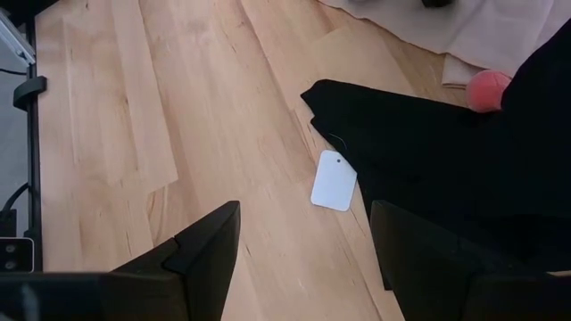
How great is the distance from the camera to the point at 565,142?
14.1 cm

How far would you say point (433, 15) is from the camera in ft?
0.914

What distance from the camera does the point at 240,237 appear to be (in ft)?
0.908

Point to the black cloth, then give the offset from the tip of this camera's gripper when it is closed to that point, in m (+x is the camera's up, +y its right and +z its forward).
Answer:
[464,152], offset (0.027, 0.137, 0.125)

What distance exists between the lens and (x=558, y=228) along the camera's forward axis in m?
0.197

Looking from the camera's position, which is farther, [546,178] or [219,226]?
[546,178]

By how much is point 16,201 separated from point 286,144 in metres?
0.359

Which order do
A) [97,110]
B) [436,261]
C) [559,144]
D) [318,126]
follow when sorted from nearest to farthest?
[436,261], [559,144], [318,126], [97,110]

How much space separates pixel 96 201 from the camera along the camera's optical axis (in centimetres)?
34.3

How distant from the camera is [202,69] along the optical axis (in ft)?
1.152

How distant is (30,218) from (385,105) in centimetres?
44.3

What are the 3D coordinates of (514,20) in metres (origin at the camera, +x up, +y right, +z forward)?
(0.127, 0.205, 0.255)

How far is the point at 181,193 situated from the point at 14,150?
0.304m

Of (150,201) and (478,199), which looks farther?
(150,201)

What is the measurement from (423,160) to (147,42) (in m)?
0.379

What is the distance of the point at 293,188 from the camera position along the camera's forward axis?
275 millimetres

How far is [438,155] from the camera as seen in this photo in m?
0.241

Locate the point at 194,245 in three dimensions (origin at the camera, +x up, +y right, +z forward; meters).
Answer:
(-0.020, -0.021, 0.069)
